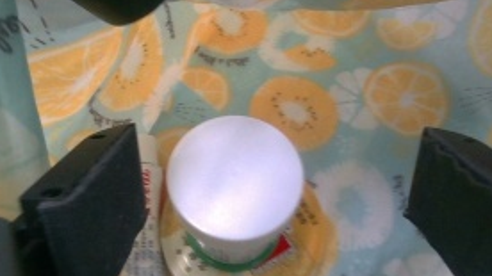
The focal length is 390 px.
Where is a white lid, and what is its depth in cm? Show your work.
Position in the image: (234, 168)
Endpoints: (168, 178), (302, 178)
Size in pixels = 302 - 168 = 134 px
True size ≈ 4.0 cm
Distance = focal length * true size / size in pixels = 390 * 4.0 / 134 = 11.6 cm
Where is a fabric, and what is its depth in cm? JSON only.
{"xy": [483, 61], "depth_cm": 21.0}
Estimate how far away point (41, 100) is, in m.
0.20
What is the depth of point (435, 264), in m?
0.18
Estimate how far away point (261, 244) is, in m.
0.13
